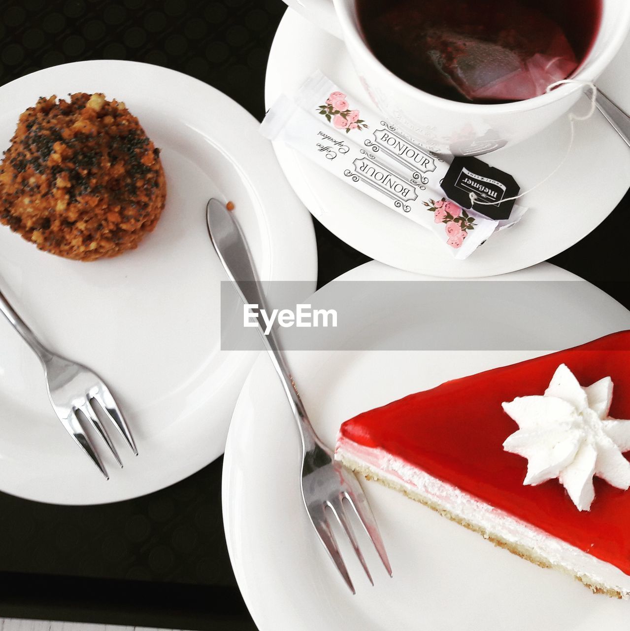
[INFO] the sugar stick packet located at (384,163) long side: 89 mm
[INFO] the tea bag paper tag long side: 26 mm
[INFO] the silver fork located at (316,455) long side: 151 mm
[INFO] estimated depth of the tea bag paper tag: 281 mm
